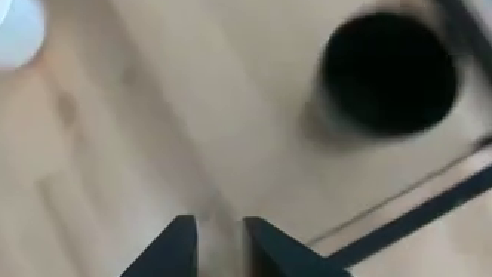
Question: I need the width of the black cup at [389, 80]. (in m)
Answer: Best guess: 0.073 m.

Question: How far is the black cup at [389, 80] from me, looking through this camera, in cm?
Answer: 29.5 cm from the camera.

